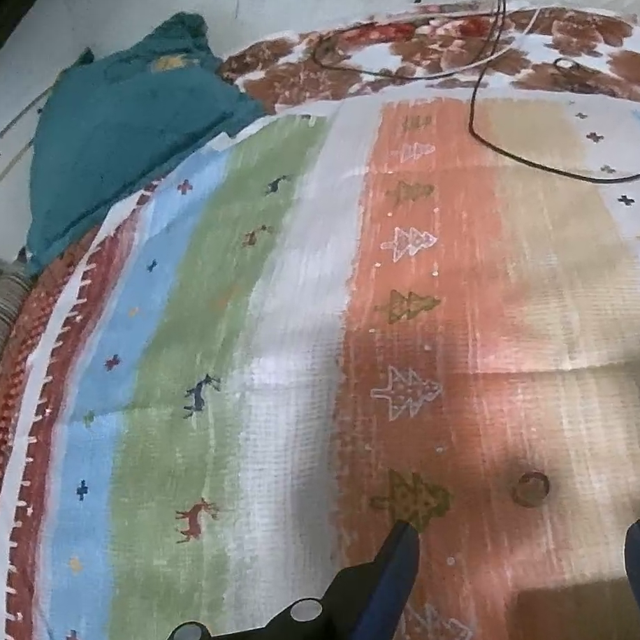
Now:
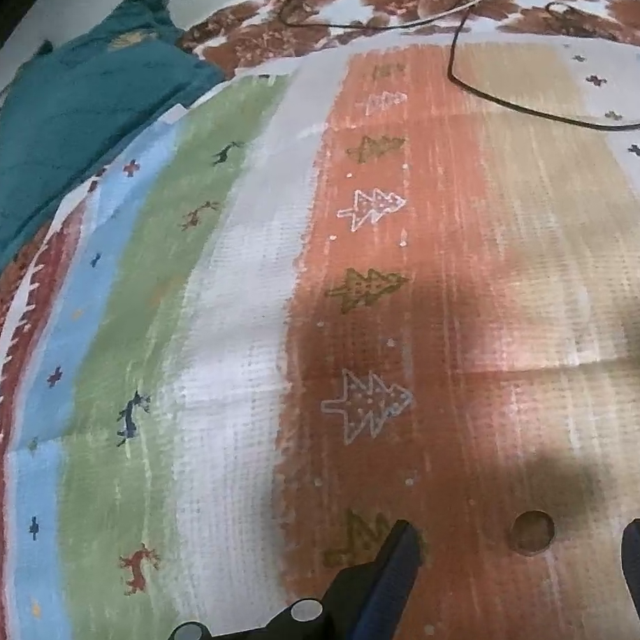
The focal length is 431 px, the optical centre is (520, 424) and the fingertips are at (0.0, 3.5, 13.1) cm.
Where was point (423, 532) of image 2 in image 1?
[448, 487]
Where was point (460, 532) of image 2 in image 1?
[477, 487]
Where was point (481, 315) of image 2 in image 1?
[495, 330]
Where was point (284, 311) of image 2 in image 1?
[340, 319]
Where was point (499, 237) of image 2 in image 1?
[511, 271]
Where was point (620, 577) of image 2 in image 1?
[602, 531]
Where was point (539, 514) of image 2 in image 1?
[538, 475]
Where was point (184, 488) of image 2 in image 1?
[249, 452]
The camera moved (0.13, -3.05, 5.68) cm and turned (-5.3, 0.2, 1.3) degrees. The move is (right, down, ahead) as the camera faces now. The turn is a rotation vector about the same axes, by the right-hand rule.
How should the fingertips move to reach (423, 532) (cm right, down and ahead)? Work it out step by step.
In image 1: (448, 487)
Lens distortion: small
Without the rotation = (448, 487) rotated by (5.3, -0.2, -1.3) degrees = (448, 448)
Parallax in y = 448 - 532 = -84 px
Pixels from centre = 448 - 424 = 24 px
Depth = (focal length * move down - pixels from centre * move ahead) / parallax = (431 * (-3.05) - 24 * 5.68) / (-84) = (-1314.55 - 136.32) / (-84) = -1450.87 / (-84) = 17.3 cm
Right of the camera ~ -4.1 cm
Down from the camera ~ 4.5 cm
Offset = (right, down, depth) - fingertips = (-4.1, 4.5, 17.3) - (0.0, 3.5, 13.1) = (-4.1, 1.0, 4.2) cm
Would the fingertips close on that exact spot? no
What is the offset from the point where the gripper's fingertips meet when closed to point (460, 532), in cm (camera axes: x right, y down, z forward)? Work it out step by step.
In image 1: (477, 487)
Lens distortion: small
Without the rotation = (477, 487) rotated by (5.3, -0.2, -1.3) degrees = (477, 448)
Parallax in y = 448 - 532 = -84 px
Pixels from centre = 448 - 424 = 24 px
Depth = (focal length * move down - pixels from centre * move ahead) / parallax = (431 * (-3.05) - 24 * 5.68) / (-84) = (-1314.55 - 136.32) / (-84) = -1450.87 / (-84) = 17.3 cm
Right of the camera ~ -2.5 cm
Down from the camera ~ 4.5 cm
Offset = (right, down, depth) - fingertips = (-2.5, 4.5, 17.3) - (0.0, 3.5, 13.1) = (-2.5, 1.0, 4.2) cm
Would the fingertips close on that exact spot? no
